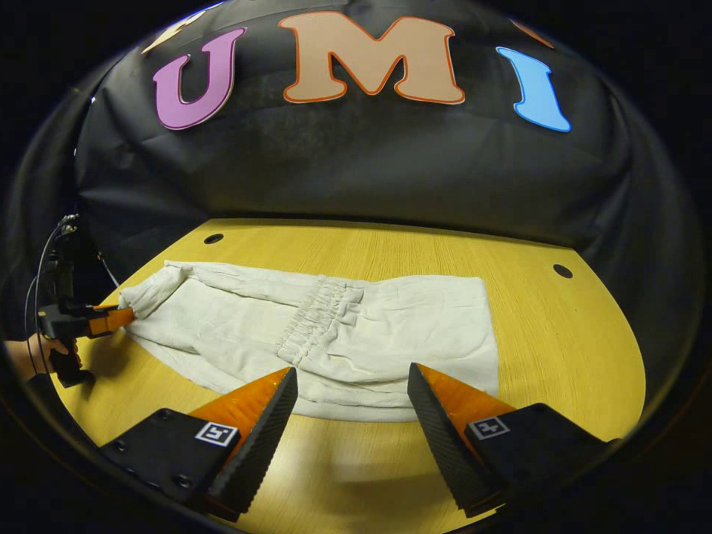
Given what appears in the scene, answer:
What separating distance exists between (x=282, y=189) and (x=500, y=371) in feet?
1.91

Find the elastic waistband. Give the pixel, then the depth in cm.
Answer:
(317, 319), 26.4 cm

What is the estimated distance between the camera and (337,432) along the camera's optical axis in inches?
7.11

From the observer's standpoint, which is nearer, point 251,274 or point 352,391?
point 352,391

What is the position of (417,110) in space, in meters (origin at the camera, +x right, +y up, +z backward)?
(0.124, 0.353, -0.367)

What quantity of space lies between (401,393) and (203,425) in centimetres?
18.3

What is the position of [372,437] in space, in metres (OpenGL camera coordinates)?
(0.018, -0.187, -0.176)

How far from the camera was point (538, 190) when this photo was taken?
1.323 ft

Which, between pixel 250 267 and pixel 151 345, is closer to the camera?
pixel 151 345

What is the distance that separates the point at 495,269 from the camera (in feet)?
1.35

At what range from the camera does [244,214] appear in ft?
2.02

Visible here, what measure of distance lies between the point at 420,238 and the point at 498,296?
0.23 m

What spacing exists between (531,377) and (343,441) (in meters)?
0.24

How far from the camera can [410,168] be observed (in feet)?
1.46

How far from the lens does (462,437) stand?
0.07 m

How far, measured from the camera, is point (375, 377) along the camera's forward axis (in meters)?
0.20

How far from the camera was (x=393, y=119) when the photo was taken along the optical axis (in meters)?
0.39
